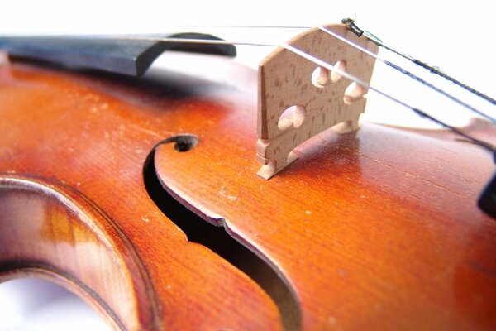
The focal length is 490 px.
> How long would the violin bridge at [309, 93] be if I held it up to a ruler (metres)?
around 0.040 metres
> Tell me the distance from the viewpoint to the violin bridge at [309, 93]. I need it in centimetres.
around 11.6 centimetres
